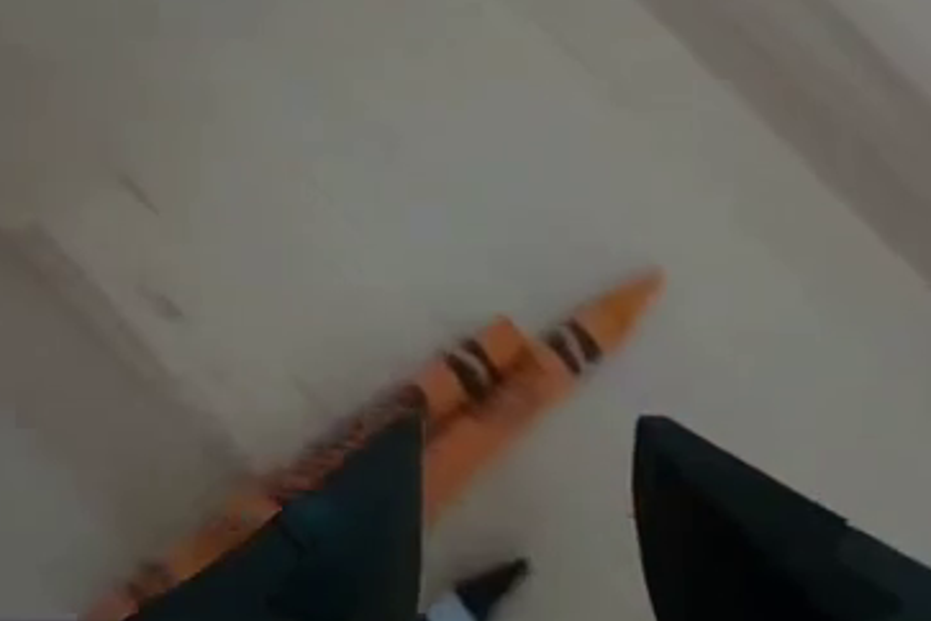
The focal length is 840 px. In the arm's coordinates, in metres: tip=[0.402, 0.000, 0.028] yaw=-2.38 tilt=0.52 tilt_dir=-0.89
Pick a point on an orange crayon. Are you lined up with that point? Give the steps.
Orange crayon: at (478, 437)
Going straight down, the gripper lands at: (508, 438)
Offset right in the picture ≈ -0.006 m
Offset up in the picture ≈ 0.000 m
Picture right, in the arm's axes = (cos(yaw), sin(yaw)) = (cos(-2.38), sin(-2.38)) = (-0.724, -0.690)
Picture up, in the arm's axes = (-sin(yaw), cos(yaw)) = (0.690, -0.724)
Move = offset right × picture right + offset up × picture up = -0.006 × (-0.724, -0.690) + 0.000 × (0.690, -0.724) = (0.004, 0.004) m
Goal = tip + move = (0.402, 0.000) + (0.004, 0.004) = (0.406, 0.004) m
Length of the move = √(0.004² + 0.004²) = 0.006 m
Lined up (within 0.02 m)? 0.006 < 0.02, so yes
